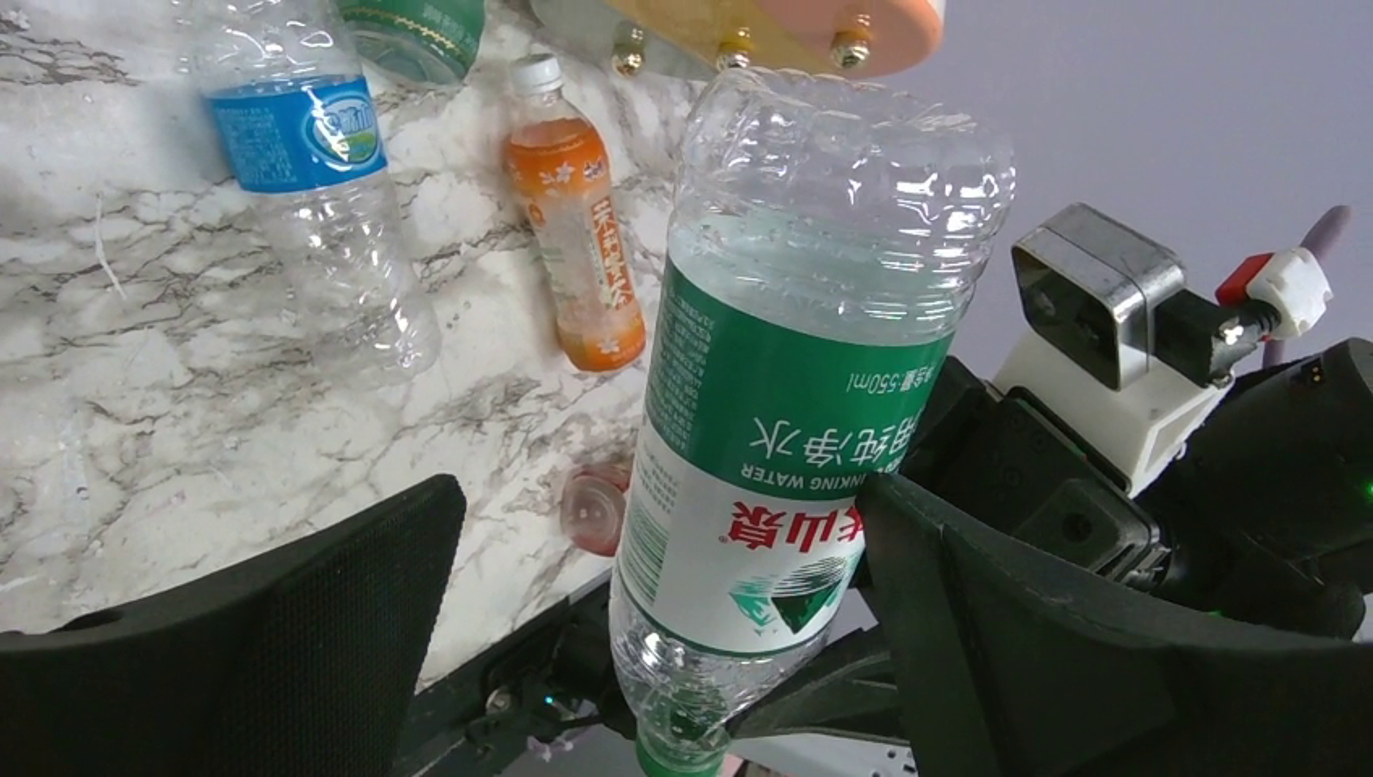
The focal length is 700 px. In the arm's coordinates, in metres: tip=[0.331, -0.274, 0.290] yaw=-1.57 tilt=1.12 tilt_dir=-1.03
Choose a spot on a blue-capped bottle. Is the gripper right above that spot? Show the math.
Blue-capped bottle: pixel (279, 68)
Going straight down, the gripper lands at: (658, 484)
Offset right in the picture ≈ 0.093 m (as if seen from straight overhead; perspective puts the point's pixel left of the landing spot)
Offset up in the picture ≈ 0.089 m
Picture right, in the arm's axes = (cos(yaw), sin(yaw)) = (cos(-1.57), sin(-1.57)) = (0.001, -1.000)
Picture up, in the arm's axes = (-sin(yaw), cos(yaw)) = (1.000, 0.001)
Move = offset right · picture right + offset up · picture up = 0.093 · (0.001, -1.000) + 0.089 · (1.000, 0.001) = (0.089, -0.093) m
Goal = tip + move = (0.331, -0.274) + (0.089, -0.093) = (0.420, -0.367) m
Length of the move = √(0.089² + (-0.093)²) = 0.129 m
Lined up (within 0.02 m)? 0.129 ≥ 0.02, so no
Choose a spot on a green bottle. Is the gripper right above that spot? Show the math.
Green bottle: pixel (416, 36)
Going straight down, the gripper lands at: (658, 484)
Offset right in the picture ≈ 0.151 m (as if seen from straight overhead; perspective puts the point's pixel left of the landing spot)
Offset up in the picture ≈ 0.105 m
Picture right, in the arm's axes = (cos(yaw), sin(yaw)) = (cos(-1.57), sin(-1.57)) = (0.001, -1.000)
Picture up, in the arm's axes = (-sin(yaw), cos(yaw)) = (1.000, 0.001)
Move = offset right · picture right + offset up · picture up = 0.151 · (0.001, -1.000) + 0.105 · (1.000, 0.001) = (0.105, -0.151) m
Goal = tip + move = (0.331, -0.274) + (0.105, -0.151) = (0.436, -0.425) m
Length of the move = √(0.105² + (-0.151)²) = 0.184 m
Lined up (within 0.02 m)? 0.184 ≥ 0.02, so no
